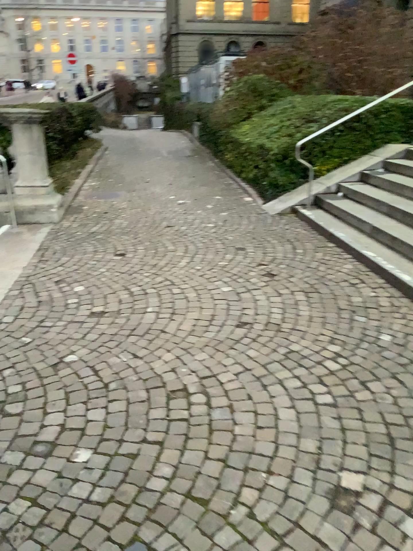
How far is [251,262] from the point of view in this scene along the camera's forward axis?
15.1ft

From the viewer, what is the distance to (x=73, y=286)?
4129mm

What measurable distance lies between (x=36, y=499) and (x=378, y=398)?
179 cm

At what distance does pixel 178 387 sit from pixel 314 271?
2234 mm

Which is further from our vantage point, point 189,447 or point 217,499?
point 189,447

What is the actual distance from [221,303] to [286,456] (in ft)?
5.73

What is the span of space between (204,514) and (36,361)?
1.61m

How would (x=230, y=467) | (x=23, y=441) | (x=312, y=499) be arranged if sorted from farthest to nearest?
(x=23, y=441) > (x=230, y=467) > (x=312, y=499)

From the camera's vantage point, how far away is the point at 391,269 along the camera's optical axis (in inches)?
162

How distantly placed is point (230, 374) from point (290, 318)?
909 millimetres

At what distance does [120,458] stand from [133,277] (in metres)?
2.35

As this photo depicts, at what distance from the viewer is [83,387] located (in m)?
2.65

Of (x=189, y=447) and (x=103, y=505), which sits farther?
(x=189, y=447)

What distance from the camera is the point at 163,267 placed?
4.56m

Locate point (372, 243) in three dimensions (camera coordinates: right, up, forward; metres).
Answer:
(1.73, 0.27, 4.72)

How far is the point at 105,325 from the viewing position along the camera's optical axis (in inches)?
134

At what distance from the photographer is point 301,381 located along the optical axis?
8.77ft

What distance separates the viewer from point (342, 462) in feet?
6.72

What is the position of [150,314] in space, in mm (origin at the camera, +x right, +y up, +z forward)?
(-430, -350, 3549)

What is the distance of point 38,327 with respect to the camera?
11.1ft

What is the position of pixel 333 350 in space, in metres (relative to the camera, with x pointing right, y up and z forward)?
(0.84, -0.54, 3.00)

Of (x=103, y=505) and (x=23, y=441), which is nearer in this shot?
(x=103, y=505)

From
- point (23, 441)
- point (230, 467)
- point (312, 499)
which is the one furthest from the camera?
point (23, 441)
